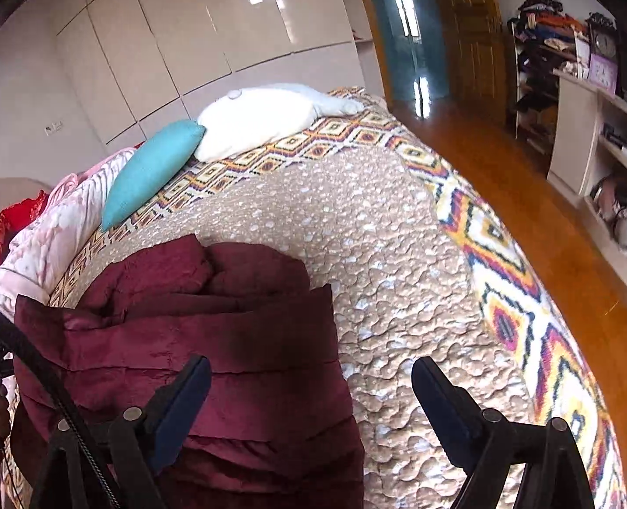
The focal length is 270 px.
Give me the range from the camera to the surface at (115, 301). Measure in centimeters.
Approximately 28.2 centimeters
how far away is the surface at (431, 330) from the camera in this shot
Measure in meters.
Approximately 0.228 meters
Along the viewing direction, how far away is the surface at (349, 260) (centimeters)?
Approximately 31.9 centimeters
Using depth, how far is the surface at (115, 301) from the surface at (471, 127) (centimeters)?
Approximately 247.5 centimeters
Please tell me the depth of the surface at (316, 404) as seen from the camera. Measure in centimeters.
Approximately 16.6 centimeters
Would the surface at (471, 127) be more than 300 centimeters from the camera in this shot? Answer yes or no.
No
